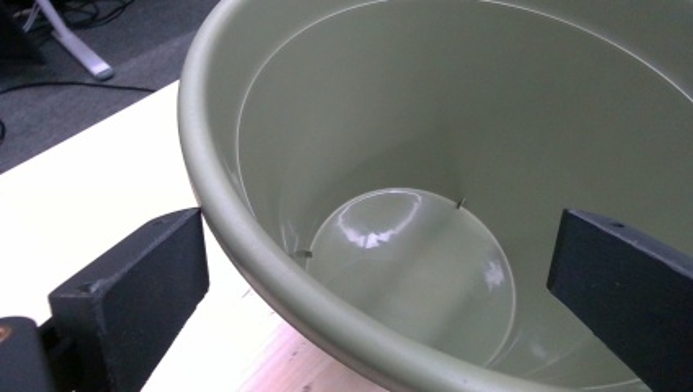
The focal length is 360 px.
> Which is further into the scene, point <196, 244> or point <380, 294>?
Point <380, 294>
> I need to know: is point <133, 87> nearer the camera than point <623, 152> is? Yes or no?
No
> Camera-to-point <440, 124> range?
206 mm
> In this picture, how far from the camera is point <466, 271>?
199 mm
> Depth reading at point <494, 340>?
180 mm
